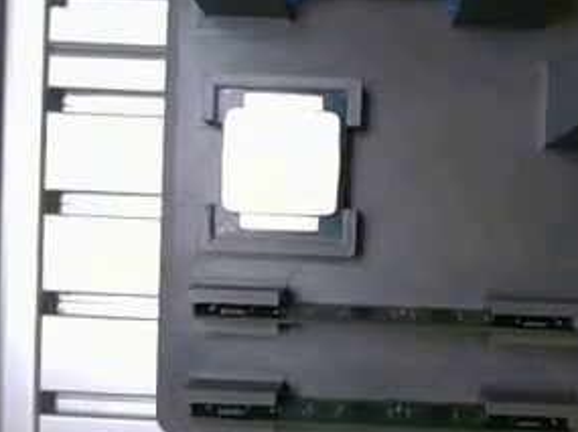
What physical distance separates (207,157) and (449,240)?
0.097m

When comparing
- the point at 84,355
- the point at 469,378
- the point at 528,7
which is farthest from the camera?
the point at 84,355

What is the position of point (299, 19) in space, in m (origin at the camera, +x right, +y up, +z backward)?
(0.005, 0.073, -0.310)

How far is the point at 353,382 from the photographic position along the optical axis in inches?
11.82

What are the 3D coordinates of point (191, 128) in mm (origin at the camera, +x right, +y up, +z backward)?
(-36, 32, -314)

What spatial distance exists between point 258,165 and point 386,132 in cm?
5.0

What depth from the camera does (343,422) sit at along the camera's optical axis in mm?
299

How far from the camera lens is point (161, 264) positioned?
1.031 ft

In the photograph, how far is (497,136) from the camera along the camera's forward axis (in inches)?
11.72

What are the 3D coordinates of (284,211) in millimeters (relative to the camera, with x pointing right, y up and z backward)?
(-1, 1, -293)

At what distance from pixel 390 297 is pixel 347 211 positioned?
0.037 m

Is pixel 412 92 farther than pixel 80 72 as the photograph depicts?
No

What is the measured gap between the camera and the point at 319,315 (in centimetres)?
29.5

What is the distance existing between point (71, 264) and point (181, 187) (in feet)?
0.181

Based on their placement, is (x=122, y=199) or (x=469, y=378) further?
(x=122, y=199)

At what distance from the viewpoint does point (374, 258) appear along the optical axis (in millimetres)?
301

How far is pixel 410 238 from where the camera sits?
300 millimetres

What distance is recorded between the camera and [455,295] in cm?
29.6

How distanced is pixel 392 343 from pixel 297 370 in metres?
0.038

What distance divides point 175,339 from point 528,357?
5.32 inches

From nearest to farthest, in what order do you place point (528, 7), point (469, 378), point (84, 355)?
point (528, 7) < point (469, 378) < point (84, 355)

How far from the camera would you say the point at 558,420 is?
0.273m
